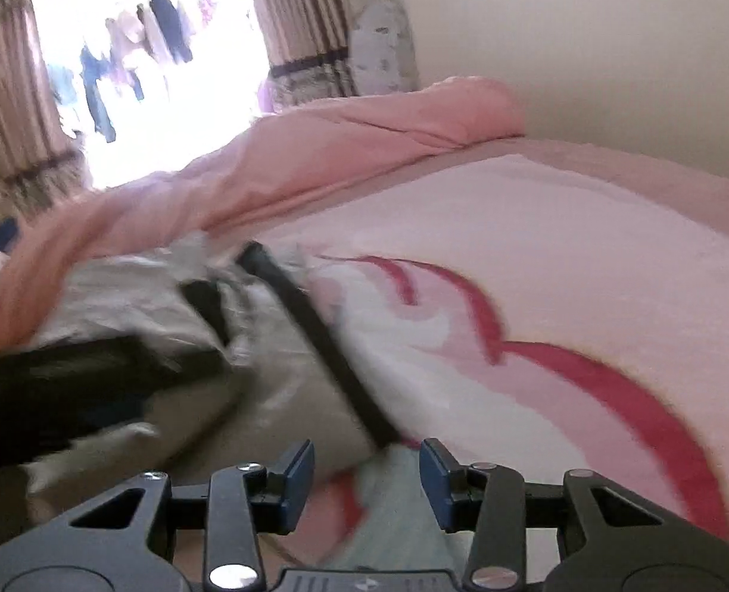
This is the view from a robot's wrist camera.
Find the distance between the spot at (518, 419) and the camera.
The camera is 8.7 inches from the spot at (518, 419).
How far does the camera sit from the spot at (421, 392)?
Maybe 10.2 inches.
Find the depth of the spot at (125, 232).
Depth: 27.4 inches.
